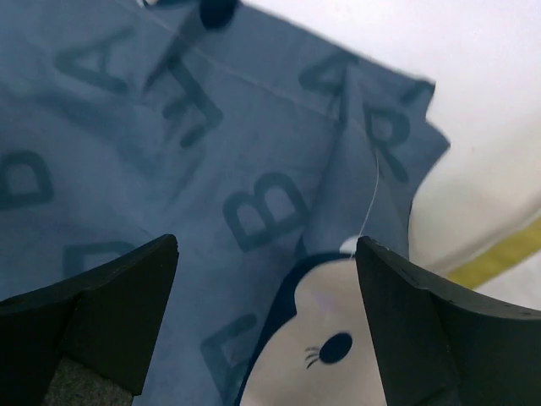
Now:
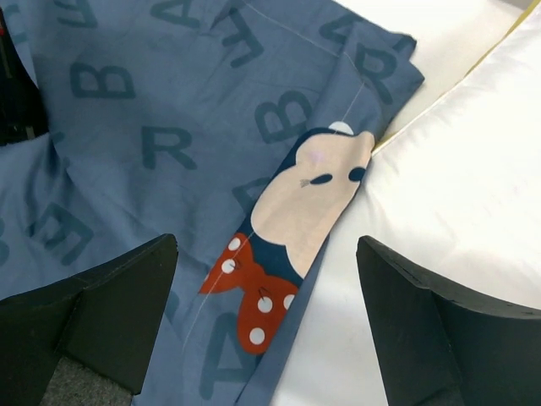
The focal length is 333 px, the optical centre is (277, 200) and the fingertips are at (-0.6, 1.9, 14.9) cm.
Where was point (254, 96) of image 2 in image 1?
[219, 186]
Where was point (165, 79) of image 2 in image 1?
[93, 171]
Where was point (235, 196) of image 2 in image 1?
[206, 360]
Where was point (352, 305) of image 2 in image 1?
out of view
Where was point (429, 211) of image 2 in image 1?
out of view
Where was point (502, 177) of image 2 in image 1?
out of view
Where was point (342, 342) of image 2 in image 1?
out of view
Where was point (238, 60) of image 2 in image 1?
[190, 136]
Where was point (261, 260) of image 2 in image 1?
out of view
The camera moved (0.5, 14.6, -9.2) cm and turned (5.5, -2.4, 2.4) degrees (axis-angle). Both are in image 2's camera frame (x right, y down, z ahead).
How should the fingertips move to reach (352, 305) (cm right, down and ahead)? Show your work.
Same point in image 1: out of view, so can't triangulate
Estimated depth ~ 23.6 cm
Right of the camera = (x - centre x) * depth / focal length = (352 - 277) * 23.6 / 333 = 5.3 cm
Down from the camera = (y - centre y) * depth / focal length = (305 - 200) * 23.6 / 333 = 7.4 cm
Offset = (right, down, depth) - fingertips = (5.3, 7.4, 23.6) - (-0.6, 1.9, 14.9) = (5.9, 5.5, 8.7) cm
If I closed now, would that point be between the fingertips? no
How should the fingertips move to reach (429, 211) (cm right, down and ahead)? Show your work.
Same point in image 1: out of view, so can't triangulate
Estimated depth ~ 23.6 cm
Right of the camera ~ 10.9 cm
Down from the camera ~ 0.7 cm
Offset = (right, down, depth) - fingertips = (10.9, 0.7, 23.6) - (-0.6, 1.9, 14.9) = (11.5, -1.2, 8.7) cm
If I closed now, would that point be between the fingertips? no
